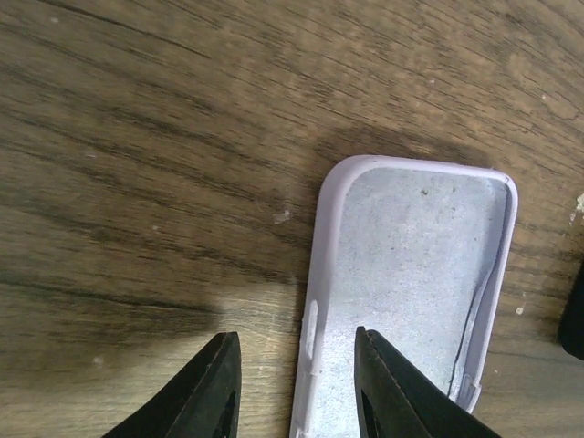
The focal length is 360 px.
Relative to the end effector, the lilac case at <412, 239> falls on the right.
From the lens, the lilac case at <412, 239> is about 0.122 m away.
